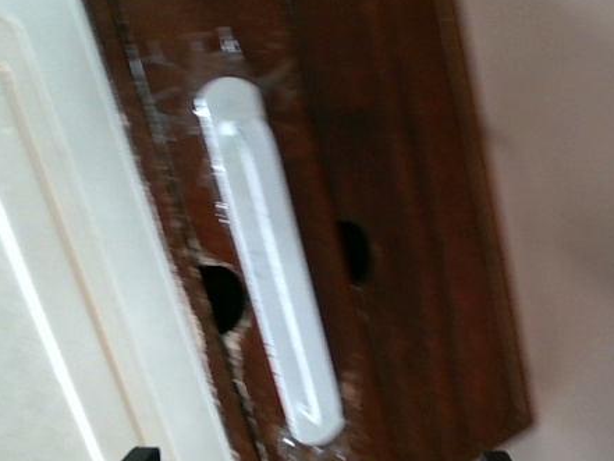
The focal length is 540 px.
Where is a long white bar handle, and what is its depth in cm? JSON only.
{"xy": [230, 110], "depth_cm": 27.7}
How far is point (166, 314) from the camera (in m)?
0.287
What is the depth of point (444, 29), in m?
0.335
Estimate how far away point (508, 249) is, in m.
0.374
